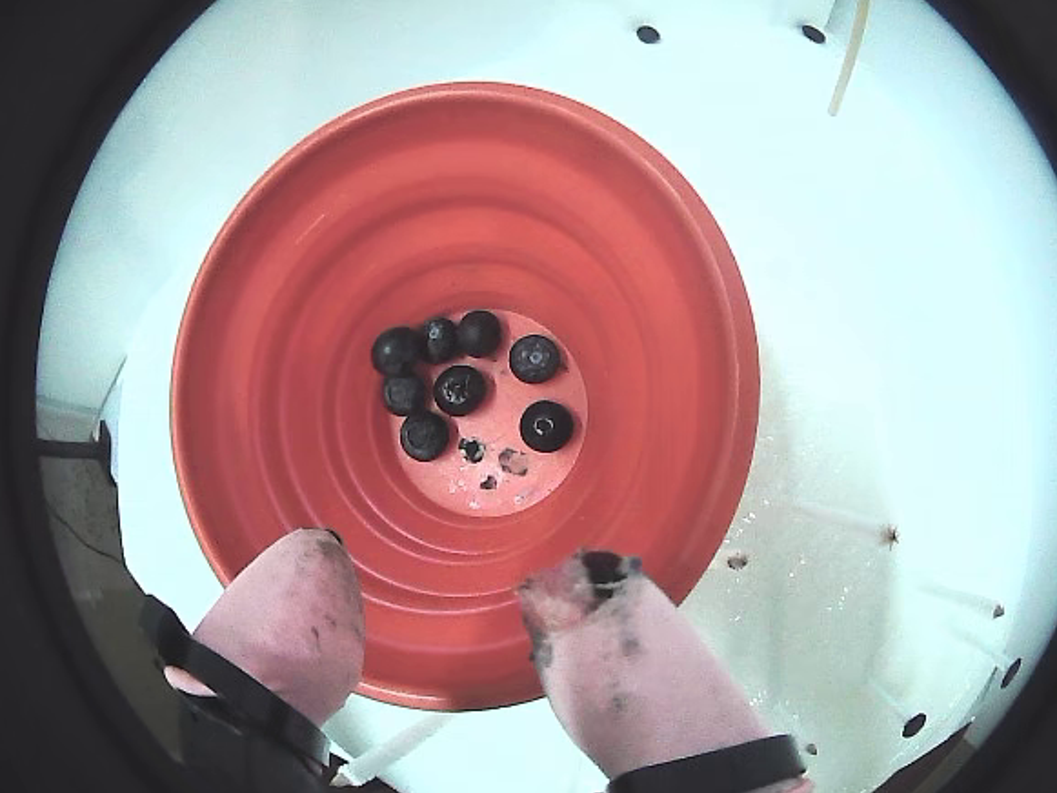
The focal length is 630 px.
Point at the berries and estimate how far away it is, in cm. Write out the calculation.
Location: (459, 390)
Endpoints: (433, 390), (486, 390)
Span in pixels = 486 − 433 = 53 px
Physical span ≈ 1.8 cm
Distance from the camera = focal length × physical span ÷ span in pixels = 630 × 1.8 ÷ 53 = 21.4 cm
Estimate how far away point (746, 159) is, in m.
0.194
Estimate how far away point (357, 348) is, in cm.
20.6
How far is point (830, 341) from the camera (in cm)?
18.6
